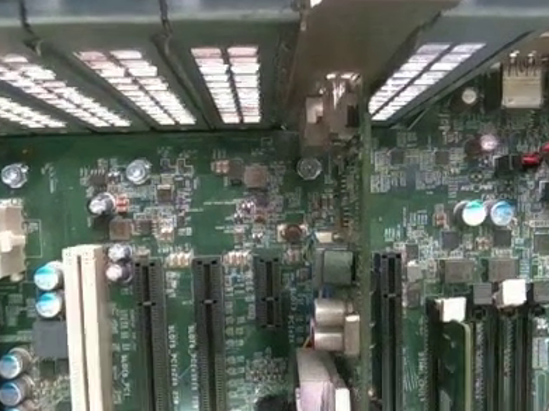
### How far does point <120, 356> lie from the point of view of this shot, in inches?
7 in

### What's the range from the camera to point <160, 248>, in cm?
19 cm

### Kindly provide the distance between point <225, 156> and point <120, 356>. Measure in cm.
8 cm

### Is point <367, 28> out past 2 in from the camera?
yes

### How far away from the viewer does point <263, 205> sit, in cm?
19 cm

